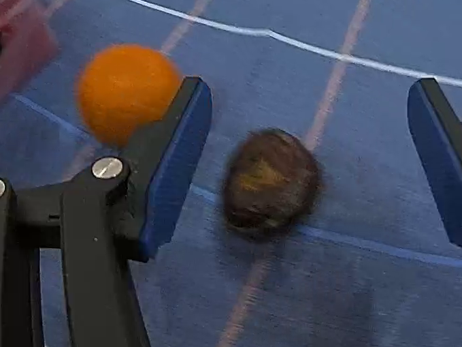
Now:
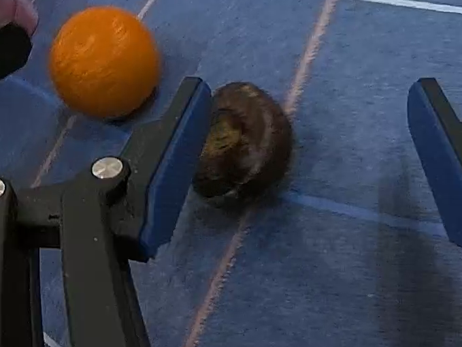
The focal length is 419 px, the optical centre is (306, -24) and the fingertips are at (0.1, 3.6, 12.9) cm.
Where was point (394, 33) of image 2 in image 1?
[396, 96]
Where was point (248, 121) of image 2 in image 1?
[282, 163]
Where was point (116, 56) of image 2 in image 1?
[152, 97]
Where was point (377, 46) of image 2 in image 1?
[382, 107]
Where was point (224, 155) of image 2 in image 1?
[259, 192]
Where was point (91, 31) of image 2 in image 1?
[126, 69]
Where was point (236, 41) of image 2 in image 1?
[257, 92]
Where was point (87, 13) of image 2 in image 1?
[119, 50]
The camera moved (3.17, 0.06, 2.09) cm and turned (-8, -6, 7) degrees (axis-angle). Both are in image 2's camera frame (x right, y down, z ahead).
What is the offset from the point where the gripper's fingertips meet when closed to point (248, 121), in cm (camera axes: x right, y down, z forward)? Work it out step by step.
In image 1: (282, 163)
Lens distortion: noticeable, but triangulation still works here
Corrected for the turn = (282, 163) rotated by (8, 6, -7) degrees = (344, 96)
Disparity in x = 344 - 248 = 96 px
Pixels from centre = 344 - 306 = 38 px
Depth = (focal length · move right - pixels from centre · move ahead) / disparity = (419 · 3.17 - 38 · 2.09) / 96 = (1328.23 - 79.42) / 96 = 1248.81 / 96 = 13.0 cm
Right of the camera ≈ -1.9 cm
Down from the camera ≈ 4.7 cm
From the fingertips = (right, down, depth) - fingertips = (-1.9, 4.7, 13.0) - (0.1, 3.6, 12.9) = (-2.0, 1.1, 0.1) cm
Between the fingers? maybe
